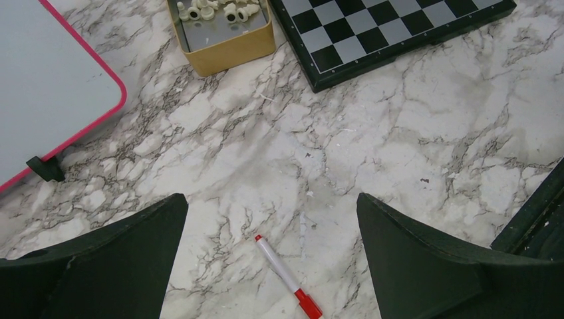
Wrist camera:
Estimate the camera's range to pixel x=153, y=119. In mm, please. 376 mm
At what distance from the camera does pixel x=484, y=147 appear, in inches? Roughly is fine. 13 in
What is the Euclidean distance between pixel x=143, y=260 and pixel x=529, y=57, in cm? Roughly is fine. 47 cm
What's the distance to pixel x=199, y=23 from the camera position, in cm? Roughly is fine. 41 cm
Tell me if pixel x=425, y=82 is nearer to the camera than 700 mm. yes
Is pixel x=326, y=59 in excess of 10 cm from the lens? yes
